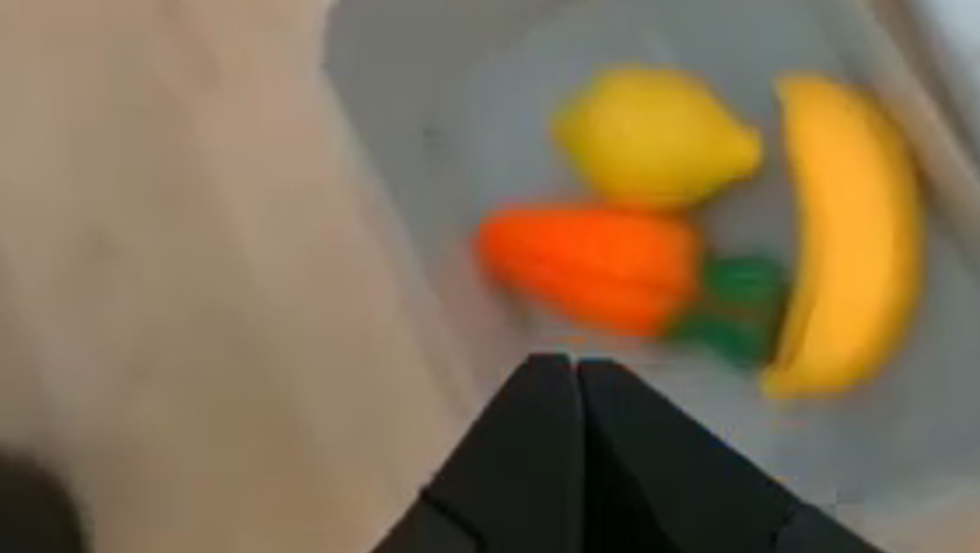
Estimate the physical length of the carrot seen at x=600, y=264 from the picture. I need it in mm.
Approx. 68 mm
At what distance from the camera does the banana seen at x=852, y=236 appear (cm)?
Approx. 31.0 cm
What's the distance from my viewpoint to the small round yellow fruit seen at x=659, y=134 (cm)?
Approx. 32.6 cm
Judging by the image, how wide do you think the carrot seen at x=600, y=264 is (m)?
Approx. 0.035 m
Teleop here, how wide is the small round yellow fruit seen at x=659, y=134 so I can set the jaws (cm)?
Approx. 4.5 cm
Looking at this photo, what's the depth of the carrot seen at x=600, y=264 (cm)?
Approx. 32.8 cm
